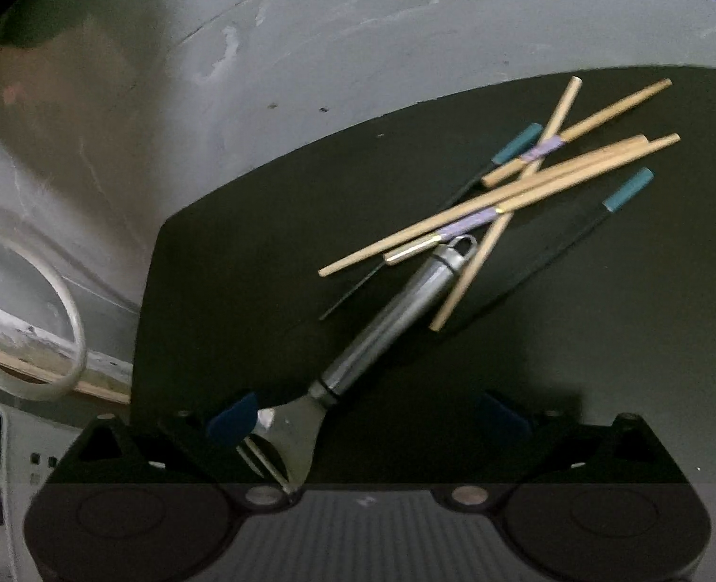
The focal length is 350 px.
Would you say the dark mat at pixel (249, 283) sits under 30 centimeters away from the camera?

yep

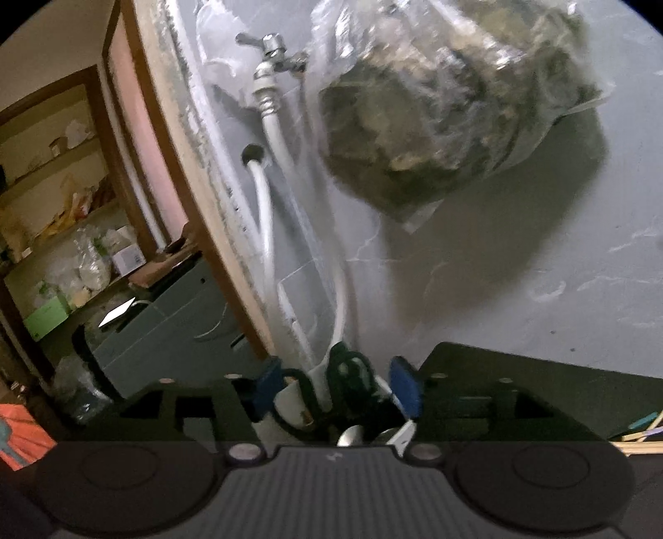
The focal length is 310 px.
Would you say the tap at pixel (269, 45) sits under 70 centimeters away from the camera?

yep

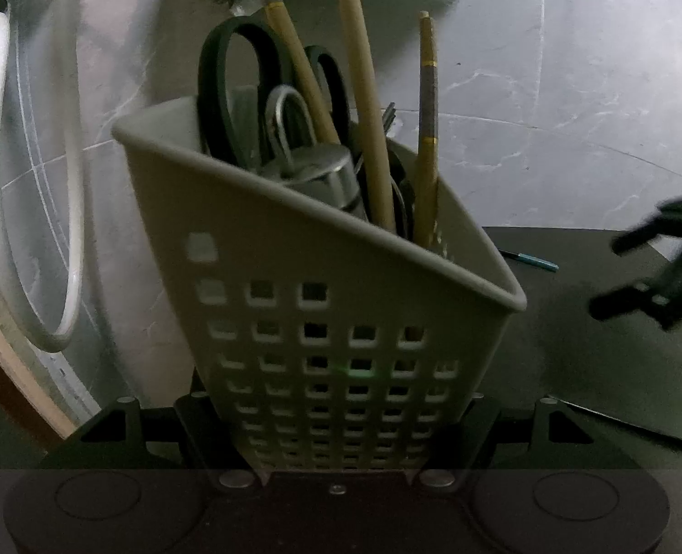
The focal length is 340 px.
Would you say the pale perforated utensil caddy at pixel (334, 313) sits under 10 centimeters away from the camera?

yep

